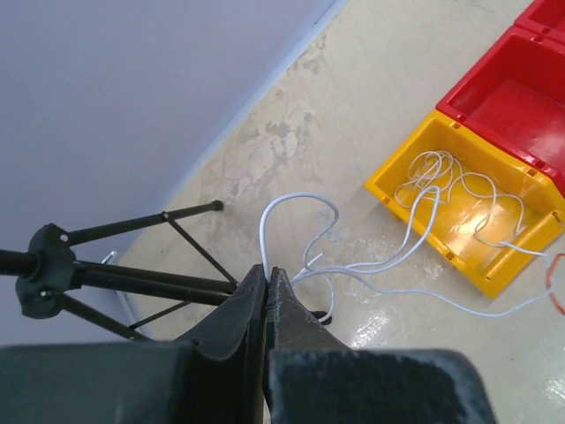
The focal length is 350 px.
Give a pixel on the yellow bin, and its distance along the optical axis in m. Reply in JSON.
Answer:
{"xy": [469, 212], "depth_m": 0.417}

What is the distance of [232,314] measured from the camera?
0.297ft

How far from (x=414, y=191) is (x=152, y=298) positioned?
0.476 m

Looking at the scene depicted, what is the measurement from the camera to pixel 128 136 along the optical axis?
0.548 m

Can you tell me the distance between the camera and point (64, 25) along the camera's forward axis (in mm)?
408

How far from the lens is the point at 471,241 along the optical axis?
408 millimetres

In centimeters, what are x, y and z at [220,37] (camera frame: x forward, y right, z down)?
(52.9, -10.5, -27.4)

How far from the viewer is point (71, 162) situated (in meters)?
0.523

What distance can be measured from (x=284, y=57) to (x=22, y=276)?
1.677 feet

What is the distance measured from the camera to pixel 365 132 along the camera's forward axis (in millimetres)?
505

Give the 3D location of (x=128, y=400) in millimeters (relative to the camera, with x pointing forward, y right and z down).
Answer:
(31, -14, 17)

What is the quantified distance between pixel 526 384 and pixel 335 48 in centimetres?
52.8

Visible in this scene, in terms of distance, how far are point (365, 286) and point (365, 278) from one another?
0.034 ft

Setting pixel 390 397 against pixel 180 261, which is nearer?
pixel 390 397

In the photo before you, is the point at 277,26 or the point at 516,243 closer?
the point at 516,243

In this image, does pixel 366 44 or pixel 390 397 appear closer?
pixel 390 397

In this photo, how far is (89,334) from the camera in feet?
1.862

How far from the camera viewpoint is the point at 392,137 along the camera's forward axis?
0.486m

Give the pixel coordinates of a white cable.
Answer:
[300, 195]
